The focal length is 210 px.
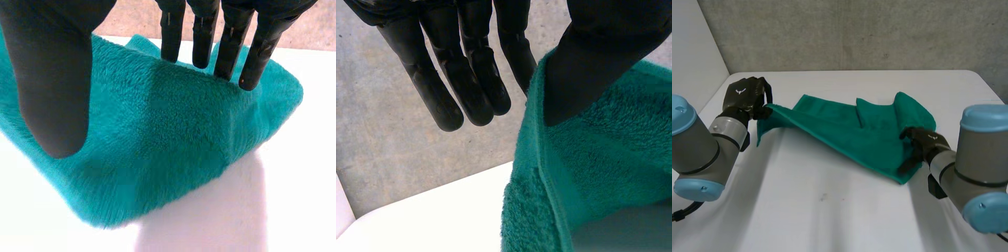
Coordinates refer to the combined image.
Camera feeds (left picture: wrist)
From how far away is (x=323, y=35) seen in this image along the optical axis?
0.56m

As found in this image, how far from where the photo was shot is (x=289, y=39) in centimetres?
59.0

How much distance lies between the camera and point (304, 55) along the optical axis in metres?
0.56

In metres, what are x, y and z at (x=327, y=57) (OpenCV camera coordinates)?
(0.430, -0.180, 0.547)

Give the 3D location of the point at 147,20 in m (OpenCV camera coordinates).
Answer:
(-0.061, -0.338, 0.669)

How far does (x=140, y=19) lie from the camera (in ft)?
2.21

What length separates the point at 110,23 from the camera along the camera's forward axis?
705 millimetres

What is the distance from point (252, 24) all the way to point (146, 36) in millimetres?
333

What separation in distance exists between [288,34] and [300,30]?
0.03 metres

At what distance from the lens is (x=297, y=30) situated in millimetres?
574

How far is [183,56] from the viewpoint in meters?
0.55

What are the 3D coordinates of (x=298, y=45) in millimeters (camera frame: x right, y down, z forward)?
(382, -228, 591)

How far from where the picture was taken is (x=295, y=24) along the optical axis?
1.862ft

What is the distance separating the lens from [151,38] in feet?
2.28

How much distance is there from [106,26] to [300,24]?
600 millimetres
